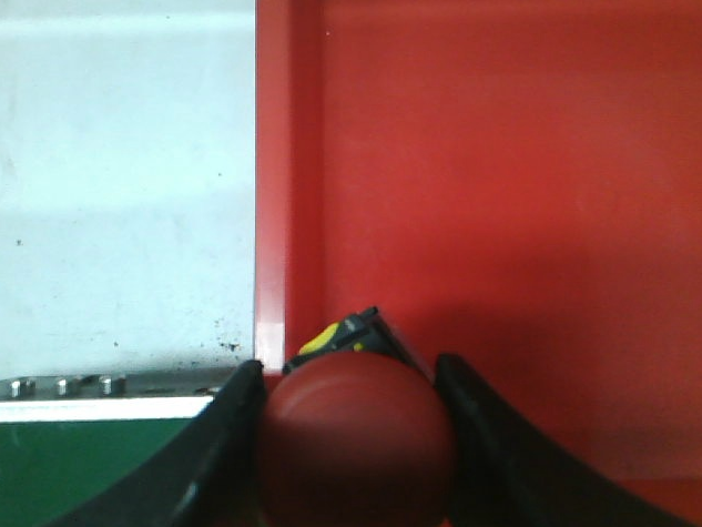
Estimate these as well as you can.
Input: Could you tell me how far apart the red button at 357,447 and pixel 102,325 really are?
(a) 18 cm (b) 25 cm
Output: (a)
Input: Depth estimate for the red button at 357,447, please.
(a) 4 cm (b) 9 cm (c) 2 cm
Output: (b)
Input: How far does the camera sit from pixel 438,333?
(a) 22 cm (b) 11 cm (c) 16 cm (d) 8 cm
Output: (a)
